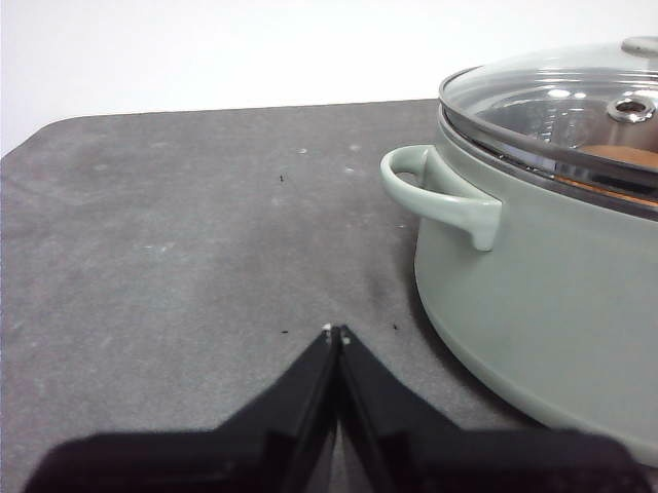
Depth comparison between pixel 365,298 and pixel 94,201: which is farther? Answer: pixel 94,201
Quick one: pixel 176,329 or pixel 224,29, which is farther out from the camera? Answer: pixel 224,29
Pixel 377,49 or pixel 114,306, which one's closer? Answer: pixel 114,306
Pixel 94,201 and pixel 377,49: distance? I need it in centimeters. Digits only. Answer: 47.6
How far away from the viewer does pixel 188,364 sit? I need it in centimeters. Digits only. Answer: 28.6
